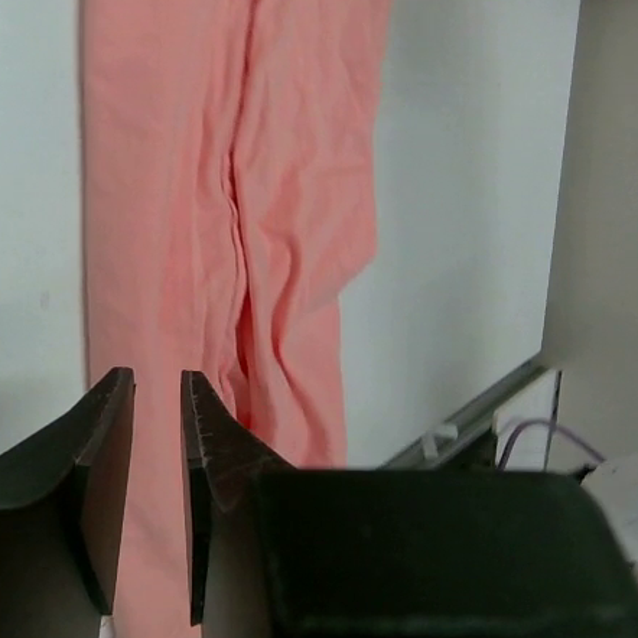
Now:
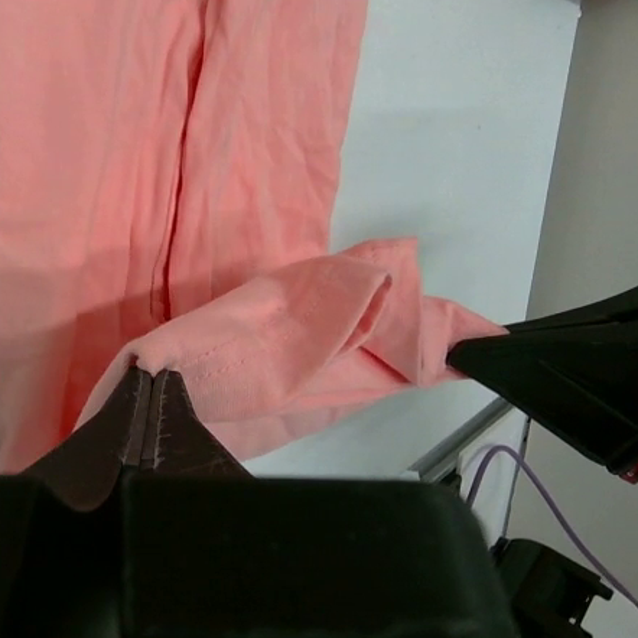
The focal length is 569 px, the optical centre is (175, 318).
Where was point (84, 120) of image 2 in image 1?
[168, 14]
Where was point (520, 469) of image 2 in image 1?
[554, 433]
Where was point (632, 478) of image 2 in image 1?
moved
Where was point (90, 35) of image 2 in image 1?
out of view
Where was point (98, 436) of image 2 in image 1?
on the gripper
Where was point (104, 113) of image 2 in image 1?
[184, 10]
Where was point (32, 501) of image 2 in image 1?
on the gripper
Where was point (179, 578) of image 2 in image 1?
on the gripper
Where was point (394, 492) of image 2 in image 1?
on the gripper
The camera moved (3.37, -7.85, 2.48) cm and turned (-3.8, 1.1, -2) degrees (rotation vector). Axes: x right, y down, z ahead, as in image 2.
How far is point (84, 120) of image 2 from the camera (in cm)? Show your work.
Same point in image 1: (168, 14)
Lens distortion: small
Corrected for the turn = (168, 14) rotated by (3.8, -1.1, 2) degrees = (168, -37)
Parallax in y = -37 − 120 = -157 px
Pixels from centre = -37 − 318 = -355 px
Depth = (focal length × move down − pixels from centre × move ahead) ÷ parallax = (569 × (-7.85) − (-355) × 2.48) ÷ (-157) = (-4466.65 − (-880.4)) ÷ (-157) = -3586.25 ÷ (-157) = 22.8 cm
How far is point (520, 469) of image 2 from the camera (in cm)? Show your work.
Same point in image 1: (554, 433)
Lens distortion: small
Corrected for the turn = (554, 433) rotated by (3.8, -1.1, 2) degrees = (531, 406)
Parallax in y = 406 − 469 = -63 px
Pixels from centre = 406 − 318 = 88 px
Depth = (focal length × move down − pixels from centre × move ahead) ÷ parallax = (569 × (-7.85) − 88 × 2.48) ÷ (-63) = (-4466.65 − 218.24) ÷ (-63) = -4684.89 ÷ (-63) = 74.4 cm
